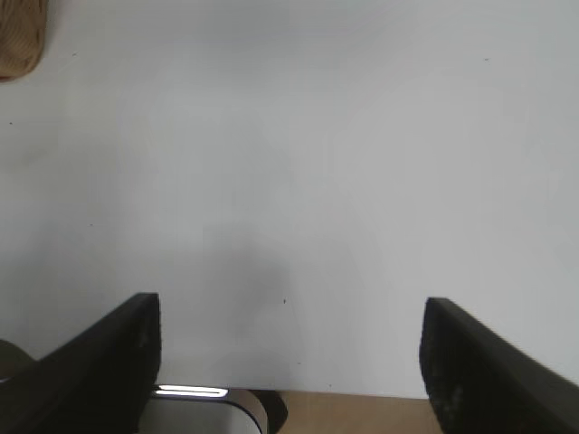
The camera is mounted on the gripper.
Give me the depth of the spot at pixel (102, 379). Use mm. Answer in JSON.
=> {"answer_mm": 87}
Give me the depth of the spot at pixel (402, 334). Use mm. Answer in JSON.
=> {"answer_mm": 303}
Give me the depth of the spot at pixel (316, 281). Use mm. Answer in JSON.
=> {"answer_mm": 309}
Give me the depth of the spot at pixel (447, 289). Use mm. Answer in JSON.
=> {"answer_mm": 309}
Give me the depth of the spot at pixel (248, 262). Use mm. Answer in JSON.
=> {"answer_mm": 311}
Give me the depth of the spot at pixel (403, 332). Use mm. Answer in JSON.
=> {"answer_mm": 303}
